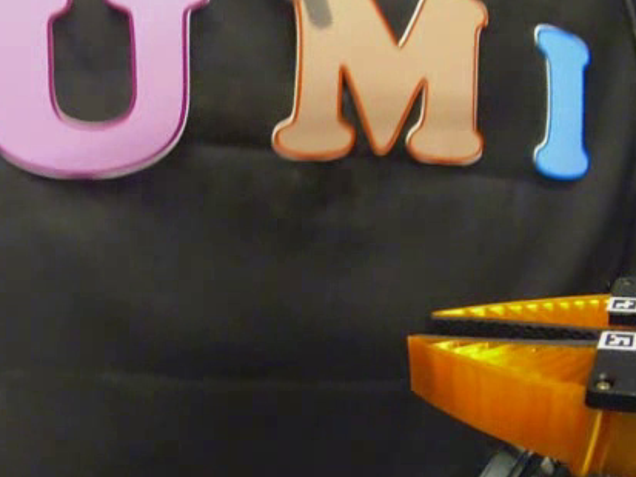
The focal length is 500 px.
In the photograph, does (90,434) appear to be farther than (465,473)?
No

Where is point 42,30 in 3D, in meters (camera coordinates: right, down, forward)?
(-0.296, -0.298, 0.476)

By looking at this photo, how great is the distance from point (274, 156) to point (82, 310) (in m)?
0.319

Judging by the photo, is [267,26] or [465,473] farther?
[465,473]

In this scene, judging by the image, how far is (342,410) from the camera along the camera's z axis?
2.259 feet

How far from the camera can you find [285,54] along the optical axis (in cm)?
56.4

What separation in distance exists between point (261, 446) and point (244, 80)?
557 millimetres

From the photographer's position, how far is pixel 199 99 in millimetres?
559

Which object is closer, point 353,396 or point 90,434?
point 90,434

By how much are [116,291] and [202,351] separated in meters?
0.141

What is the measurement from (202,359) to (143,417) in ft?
0.395

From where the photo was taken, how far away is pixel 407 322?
70.5 centimetres

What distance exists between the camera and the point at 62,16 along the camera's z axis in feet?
1.591

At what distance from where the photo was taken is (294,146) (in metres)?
0.589

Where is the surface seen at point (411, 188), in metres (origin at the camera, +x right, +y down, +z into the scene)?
(0.135, -0.078, 0.682)

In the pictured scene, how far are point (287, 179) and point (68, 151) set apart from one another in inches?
10.57

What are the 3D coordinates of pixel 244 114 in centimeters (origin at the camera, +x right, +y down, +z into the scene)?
(-8.0, -16.9, 57.6)

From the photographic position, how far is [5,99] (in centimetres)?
47.7

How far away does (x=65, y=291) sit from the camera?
1.713 feet

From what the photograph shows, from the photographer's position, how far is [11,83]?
477 millimetres

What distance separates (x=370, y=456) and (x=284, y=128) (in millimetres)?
568
